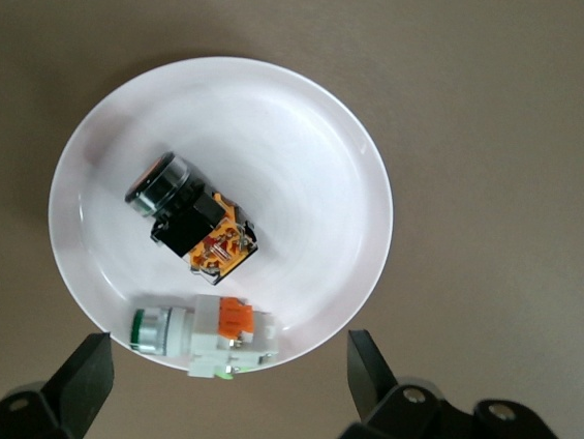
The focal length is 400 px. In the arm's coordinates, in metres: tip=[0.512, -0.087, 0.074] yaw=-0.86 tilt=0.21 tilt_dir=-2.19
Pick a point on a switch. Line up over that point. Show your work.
Switch: pixel (193, 217)
Spot straight below the gripper: (229, 278)
Gap right in the image ≈ -0.017 m
Gap up in the image ≈ 0.034 m
Image right, in the arm's axes = (cos(yaw), sin(yaw)) = (cos(-0.86), sin(-0.86)) = (0.652, -0.758)
Image up, in the arm's axes = (-sin(yaw), cos(yaw)) = (0.758, 0.652)
Move = gap right × image right + gap up × image up = -0.017 × (0.652, -0.758) + 0.034 × (0.758, 0.652) = (0.015, 0.035) m
New position = tip + move = (0.512, -0.087) + (0.015, 0.035) = (0.527, -0.052) m
Length of the move = √(0.015² + 0.035²) = 0.038 m
Already lined up (within 0.02 m)? 0.038 ≥ 0.02, so no
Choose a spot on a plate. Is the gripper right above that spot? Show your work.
Plate: pixel (335, 139)
Spot straight below the gripper: (229, 278)
Gap right in the image ≈ 0.058 m
Gap up in the image ≈ 0.067 m
Image right, in the arm's axes = (cos(yaw), sin(yaw)) = (cos(-0.86), sin(-0.86)) = (0.652, -0.758)
Image up, in the arm's axes = (-sin(yaw), cos(yaw)) = (0.758, 0.652)
Move = gap right × image right + gap up × image up = 0.058 × (0.652, -0.758) + 0.067 × (0.758, 0.652) = (0.089, 0.000) m
New position = tip + move = (0.512, -0.087) + (0.089, 0.000) = (0.601, -0.087) m
Length of the move = √(0.089² + 0.000²) = 0.089 m
Lined up (within 0.02 m)? 0.089 ≥ 0.02, so no
